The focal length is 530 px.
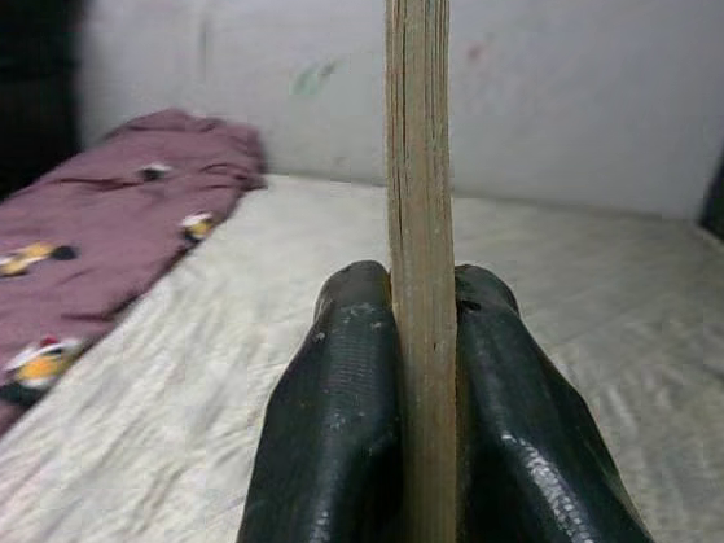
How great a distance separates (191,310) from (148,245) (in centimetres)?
22.3

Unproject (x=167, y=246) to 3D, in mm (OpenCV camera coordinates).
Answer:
(-374, -47, 1020)

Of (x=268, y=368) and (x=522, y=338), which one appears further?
(x=268, y=368)

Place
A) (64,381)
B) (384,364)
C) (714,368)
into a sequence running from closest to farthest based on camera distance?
(384,364) → (64,381) → (714,368)

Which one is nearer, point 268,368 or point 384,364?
point 384,364

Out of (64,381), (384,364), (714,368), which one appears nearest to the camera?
(384,364)

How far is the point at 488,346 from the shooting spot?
0.067 metres

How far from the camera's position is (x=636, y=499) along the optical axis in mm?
593

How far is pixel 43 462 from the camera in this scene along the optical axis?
587 millimetres

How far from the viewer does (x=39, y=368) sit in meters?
0.689

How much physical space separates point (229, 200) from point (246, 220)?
0.287ft

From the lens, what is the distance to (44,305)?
0.818 metres

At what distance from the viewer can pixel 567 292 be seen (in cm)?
101.9

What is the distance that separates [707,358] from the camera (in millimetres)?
855

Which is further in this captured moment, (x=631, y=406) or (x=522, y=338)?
(x=631, y=406)

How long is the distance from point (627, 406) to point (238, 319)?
0.597 m

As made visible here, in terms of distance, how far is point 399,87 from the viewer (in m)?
0.080

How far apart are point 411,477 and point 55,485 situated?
0.622 metres

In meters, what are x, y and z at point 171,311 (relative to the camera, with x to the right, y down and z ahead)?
(-0.309, 0.065, 0.862)

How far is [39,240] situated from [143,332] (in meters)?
0.373

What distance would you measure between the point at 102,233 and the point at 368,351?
1.102 m

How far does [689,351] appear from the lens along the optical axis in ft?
2.853

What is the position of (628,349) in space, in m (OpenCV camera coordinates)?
(0.443, 0.129, 0.862)
